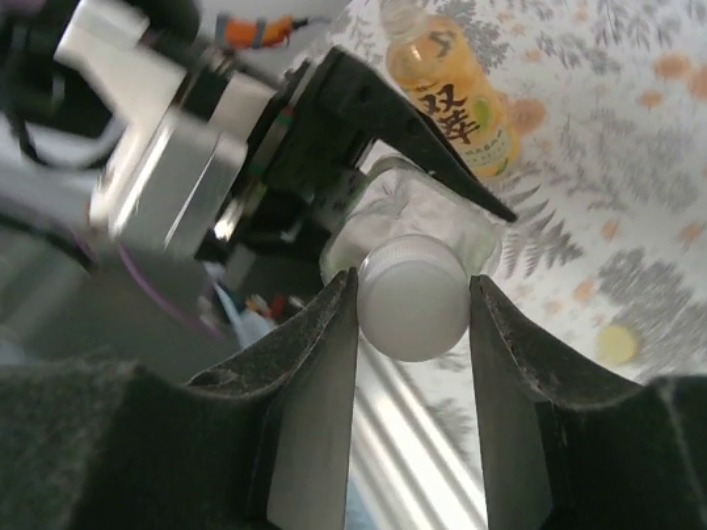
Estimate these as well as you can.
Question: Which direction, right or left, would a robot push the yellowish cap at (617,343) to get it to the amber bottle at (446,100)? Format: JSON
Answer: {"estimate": "left"}

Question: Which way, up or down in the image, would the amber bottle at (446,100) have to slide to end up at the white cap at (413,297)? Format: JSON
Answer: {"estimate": "down"}

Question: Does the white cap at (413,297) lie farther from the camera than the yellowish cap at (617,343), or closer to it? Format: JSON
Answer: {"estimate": "closer"}

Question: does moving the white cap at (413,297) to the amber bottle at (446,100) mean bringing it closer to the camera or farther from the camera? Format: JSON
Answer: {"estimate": "farther"}

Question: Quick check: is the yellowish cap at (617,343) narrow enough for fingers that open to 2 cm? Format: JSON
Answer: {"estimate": false}

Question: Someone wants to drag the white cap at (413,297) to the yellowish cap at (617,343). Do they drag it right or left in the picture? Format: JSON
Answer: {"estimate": "right"}

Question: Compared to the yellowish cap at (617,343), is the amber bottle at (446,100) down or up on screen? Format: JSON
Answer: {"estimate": "up"}

